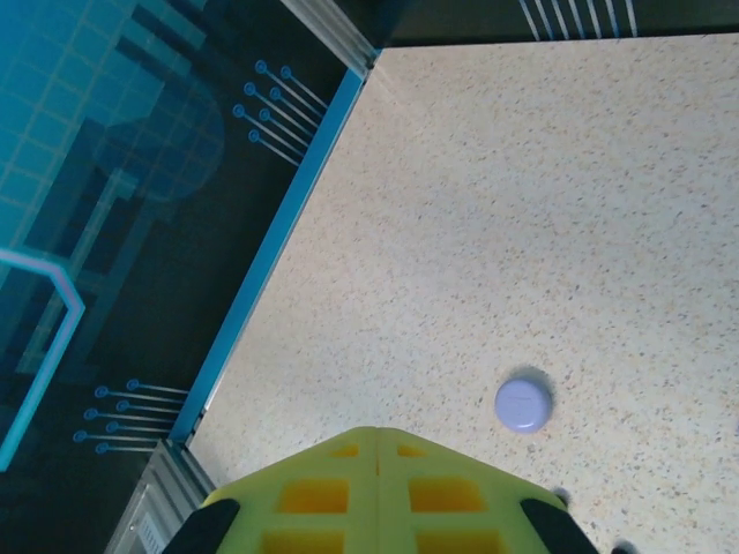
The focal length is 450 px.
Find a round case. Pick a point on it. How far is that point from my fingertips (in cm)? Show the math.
Where the fingertips would meet: at (377, 449), depth: about 9.3 cm
Round case: at (522, 404), depth: about 40.1 cm
Forward = object depth - fingertip depth = 40.1 - 9.3 = 30.8 cm
Right of the fingertips: about 13.3 cm
Down from the fingertips: about 7.5 cm
Straight-line distance = sqrt(forward^2 + right^2 + down^2) = sqrt(30.8^2 + 13.3^2 + 7.5^2) = 34.4 cm
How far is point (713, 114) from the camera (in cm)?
39.7
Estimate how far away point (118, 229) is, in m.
0.611
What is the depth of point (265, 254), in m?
0.753
